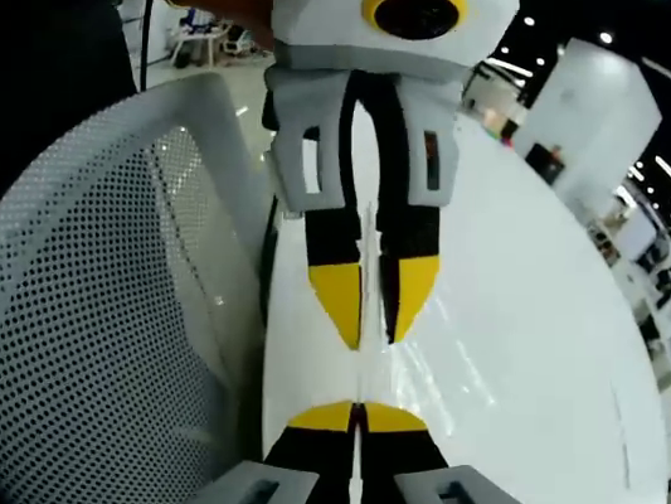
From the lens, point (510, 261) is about 366mm away.
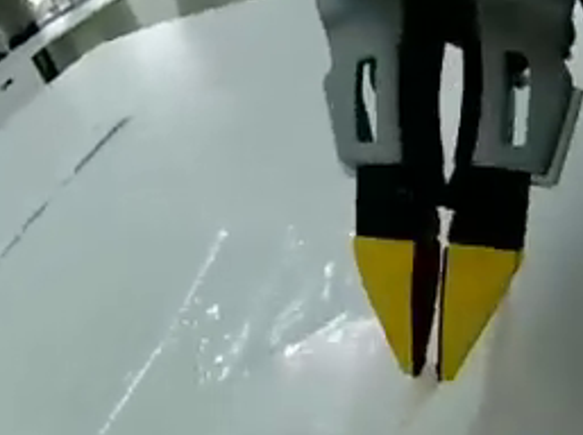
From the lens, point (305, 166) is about 412mm away.
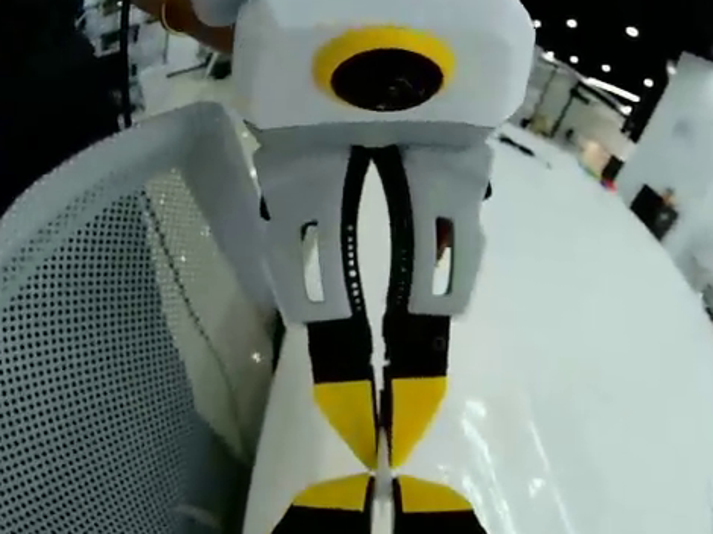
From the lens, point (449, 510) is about 66mm away.
